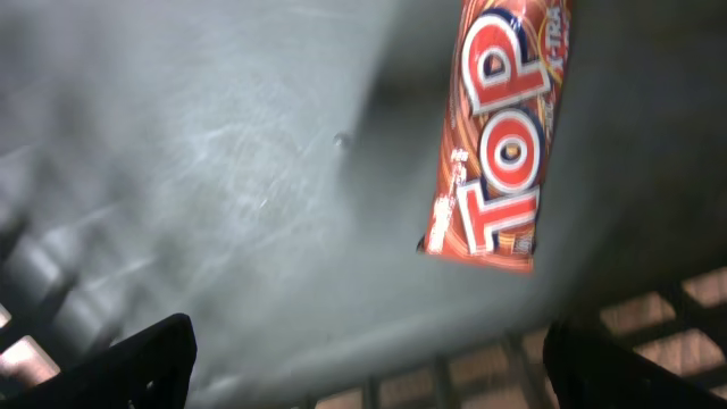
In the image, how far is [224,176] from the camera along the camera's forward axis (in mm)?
164

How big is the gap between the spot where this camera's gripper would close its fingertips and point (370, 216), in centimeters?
7.9

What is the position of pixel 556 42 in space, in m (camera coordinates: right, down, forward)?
(0.067, -0.057, 0.129)

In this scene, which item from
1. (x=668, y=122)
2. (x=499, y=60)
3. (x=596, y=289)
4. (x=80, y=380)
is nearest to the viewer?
(x=80, y=380)

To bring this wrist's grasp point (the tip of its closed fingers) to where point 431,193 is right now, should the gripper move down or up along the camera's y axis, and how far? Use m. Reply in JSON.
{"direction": "up", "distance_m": 0.039}

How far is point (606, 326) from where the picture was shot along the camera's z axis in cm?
16.3

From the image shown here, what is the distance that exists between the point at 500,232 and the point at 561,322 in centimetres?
6.2

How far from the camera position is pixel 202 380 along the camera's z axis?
0.205 m

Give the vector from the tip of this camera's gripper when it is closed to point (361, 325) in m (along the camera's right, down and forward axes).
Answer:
(-0.001, 0.028, 0.094)

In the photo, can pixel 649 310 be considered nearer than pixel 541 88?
No

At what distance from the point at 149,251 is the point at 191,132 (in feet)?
0.214

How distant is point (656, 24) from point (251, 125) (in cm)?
16.3

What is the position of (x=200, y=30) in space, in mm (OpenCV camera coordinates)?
(-64, -68, 142)

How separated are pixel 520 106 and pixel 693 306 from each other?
0.116 meters

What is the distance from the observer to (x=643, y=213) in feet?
0.535

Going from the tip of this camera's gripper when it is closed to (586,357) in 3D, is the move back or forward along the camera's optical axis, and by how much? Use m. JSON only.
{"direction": "back", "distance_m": 0.017}

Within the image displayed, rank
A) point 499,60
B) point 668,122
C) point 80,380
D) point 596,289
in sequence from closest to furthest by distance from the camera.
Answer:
point 80,380 < point 499,60 < point 668,122 < point 596,289

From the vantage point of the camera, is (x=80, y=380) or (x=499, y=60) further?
(x=499, y=60)

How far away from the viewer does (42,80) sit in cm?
15.0

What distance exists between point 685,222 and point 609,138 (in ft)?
0.183

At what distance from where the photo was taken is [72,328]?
0.614 ft

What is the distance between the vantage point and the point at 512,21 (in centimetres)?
12.4

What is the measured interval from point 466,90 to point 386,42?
37 mm

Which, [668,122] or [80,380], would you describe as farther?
[668,122]

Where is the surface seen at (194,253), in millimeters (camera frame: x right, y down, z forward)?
(-83, 24, 178)

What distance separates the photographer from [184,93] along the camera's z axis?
0.151m

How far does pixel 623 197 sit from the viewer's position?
0.529 feet
